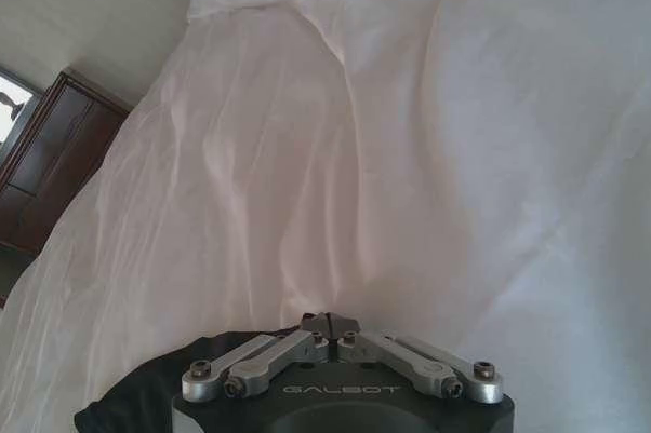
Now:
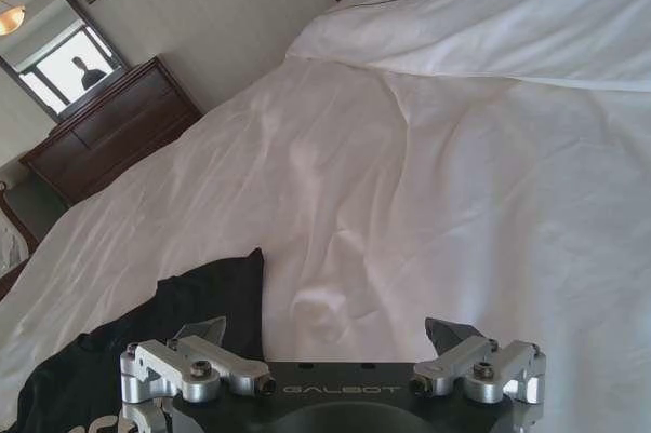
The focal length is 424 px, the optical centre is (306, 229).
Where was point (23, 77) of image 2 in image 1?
out of view
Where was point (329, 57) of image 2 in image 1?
[229, 6]
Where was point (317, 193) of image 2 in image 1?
[246, 221]
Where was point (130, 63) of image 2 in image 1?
[40, 88]
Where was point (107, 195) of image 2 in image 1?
[45, 258]
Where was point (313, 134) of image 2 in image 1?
[225, 121]
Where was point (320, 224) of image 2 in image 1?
[260, 280]
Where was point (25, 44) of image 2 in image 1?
out of view
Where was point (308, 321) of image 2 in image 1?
out of view
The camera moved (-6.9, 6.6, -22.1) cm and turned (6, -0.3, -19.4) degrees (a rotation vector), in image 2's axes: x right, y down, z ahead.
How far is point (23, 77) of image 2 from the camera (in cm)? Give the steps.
Match in image 1: out of view, so can't triangulate
Estimated depth ≈ 294.9 cm
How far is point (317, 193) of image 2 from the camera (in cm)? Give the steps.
Match in image 1: (246, 221)
Lens distortion: small
With the camera's turn undone = (246, 221) rotated by (-6, 0.3, 19.4) degrees = (247, 245)
Disparity in x = 247 - 317 = -70 px
Pixels from centre = 247 - 306 = -59 px
Depth = (focal length · move right - pixels from centre · move ahead) / disparity = (424 · (-6.9) - (-59) · (-22.1)) / (-70) = (-2925.6 - 1303.9) / (-70) = -4229.5 / (-70) = 60.4 cm
